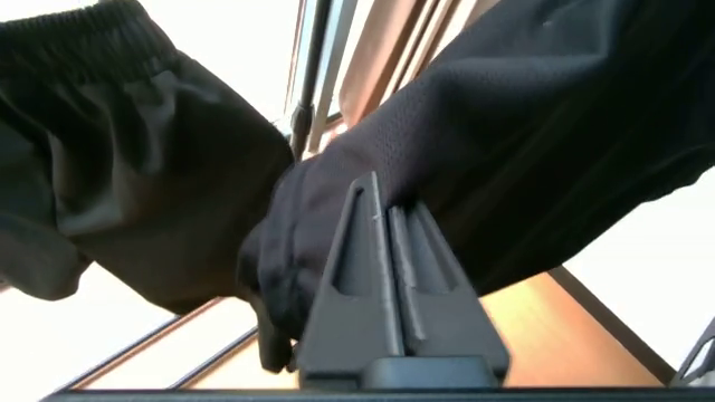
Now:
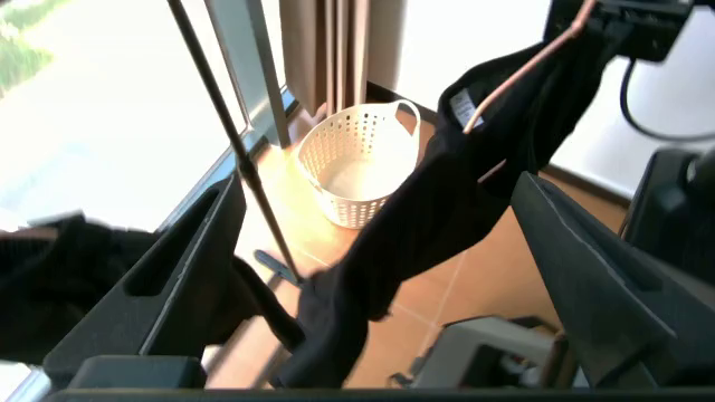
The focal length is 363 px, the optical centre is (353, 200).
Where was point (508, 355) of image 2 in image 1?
out of view
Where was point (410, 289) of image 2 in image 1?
hidden
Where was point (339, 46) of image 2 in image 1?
[406, 75]
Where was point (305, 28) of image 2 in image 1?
[384, 45]
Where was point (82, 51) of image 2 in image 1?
out of view
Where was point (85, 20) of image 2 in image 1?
out of view
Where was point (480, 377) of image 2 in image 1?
out of view
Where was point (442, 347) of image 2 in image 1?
out of view
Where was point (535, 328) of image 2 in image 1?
out of view
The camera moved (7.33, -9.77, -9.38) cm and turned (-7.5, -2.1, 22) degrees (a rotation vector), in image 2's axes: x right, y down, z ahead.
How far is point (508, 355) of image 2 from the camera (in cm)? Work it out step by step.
In image 1: out of view, so can't triangulate
Depth by eye ~ 100.6 cm
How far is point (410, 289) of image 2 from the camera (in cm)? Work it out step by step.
In image 1: hidden, so can't triangulate
Depth by eye ~ 133.9 cm
